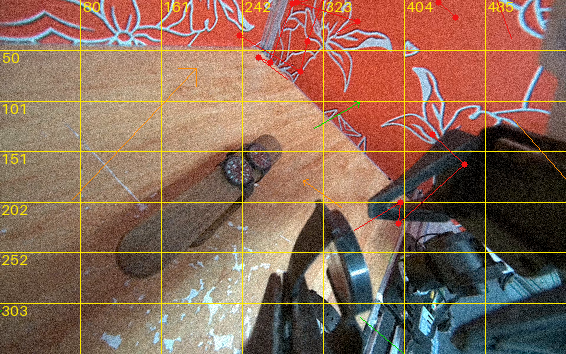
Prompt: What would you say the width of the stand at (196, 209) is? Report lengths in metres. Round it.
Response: Somewhere near 0.05 m.

